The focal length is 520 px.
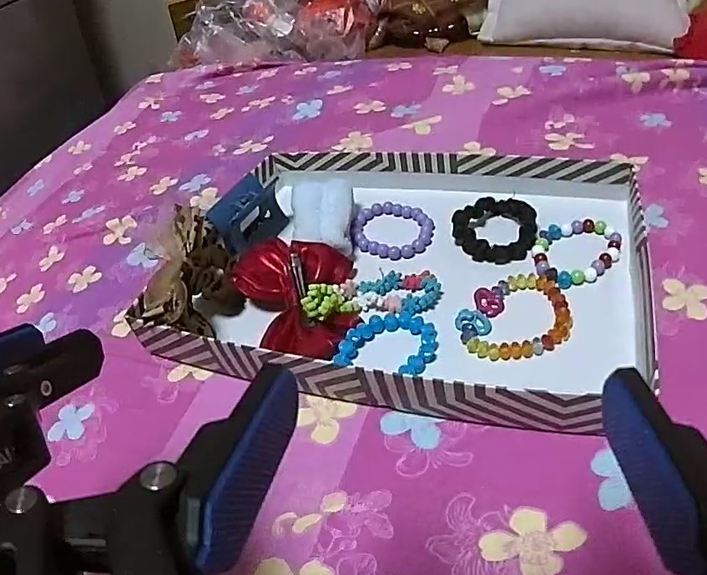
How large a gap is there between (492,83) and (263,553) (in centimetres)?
58.8

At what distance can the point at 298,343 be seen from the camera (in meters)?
0.314

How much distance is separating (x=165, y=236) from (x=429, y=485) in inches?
10.27

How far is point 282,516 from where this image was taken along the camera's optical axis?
24.4 centimetres

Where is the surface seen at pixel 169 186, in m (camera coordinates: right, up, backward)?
(-0.222, 0.113, -0.572)

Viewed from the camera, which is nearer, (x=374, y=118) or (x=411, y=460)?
(x=411, y=460)

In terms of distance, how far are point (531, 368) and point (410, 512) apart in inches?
4.27

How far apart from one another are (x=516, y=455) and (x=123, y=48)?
1.904 m

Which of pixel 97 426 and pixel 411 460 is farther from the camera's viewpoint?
pixel 97 426

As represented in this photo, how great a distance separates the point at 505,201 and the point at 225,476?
1.126ft

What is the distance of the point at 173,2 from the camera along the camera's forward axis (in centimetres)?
135.7

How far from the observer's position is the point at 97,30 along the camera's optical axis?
1565 mm

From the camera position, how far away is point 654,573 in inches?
6.79

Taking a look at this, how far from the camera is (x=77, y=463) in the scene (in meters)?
0.292

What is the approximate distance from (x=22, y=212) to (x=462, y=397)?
0.689 metres

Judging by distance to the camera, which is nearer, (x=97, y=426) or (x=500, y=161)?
(x=97, y=426)

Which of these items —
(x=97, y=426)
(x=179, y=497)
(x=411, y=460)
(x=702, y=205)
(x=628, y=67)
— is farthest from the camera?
(x=628, y=67)

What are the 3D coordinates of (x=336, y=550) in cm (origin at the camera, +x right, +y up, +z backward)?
(-1.3, -12.7, -22.5)

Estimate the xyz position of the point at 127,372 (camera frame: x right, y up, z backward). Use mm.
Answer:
(-168, -64, -348)

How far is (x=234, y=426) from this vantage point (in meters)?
0.094

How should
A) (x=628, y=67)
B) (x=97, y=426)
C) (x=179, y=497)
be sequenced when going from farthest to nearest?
1. (x=628, y=67)
2. (x=97, y=426)
3. (x=179, y=497)

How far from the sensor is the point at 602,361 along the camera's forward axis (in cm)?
26.6

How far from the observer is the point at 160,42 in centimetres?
153.2
